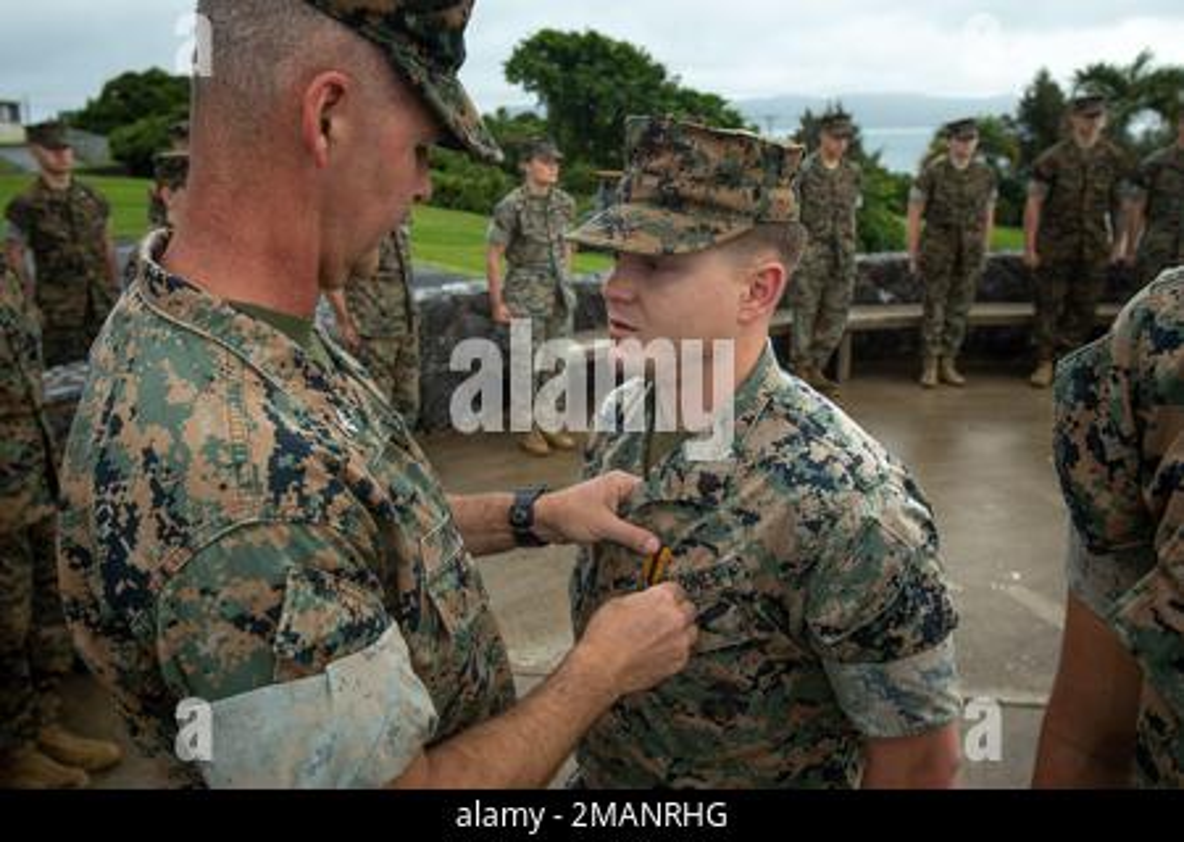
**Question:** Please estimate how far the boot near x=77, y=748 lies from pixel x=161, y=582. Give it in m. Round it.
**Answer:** around 2.24 metres

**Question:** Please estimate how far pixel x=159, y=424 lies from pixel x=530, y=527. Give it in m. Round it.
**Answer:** around 1.03 metres

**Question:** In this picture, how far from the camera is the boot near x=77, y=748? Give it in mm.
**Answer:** around 4464 millimetres

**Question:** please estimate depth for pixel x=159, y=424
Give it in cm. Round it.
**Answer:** around 259 centimetres

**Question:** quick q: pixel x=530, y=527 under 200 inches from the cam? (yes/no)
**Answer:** yes

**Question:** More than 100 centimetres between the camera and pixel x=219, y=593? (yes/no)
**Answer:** yes

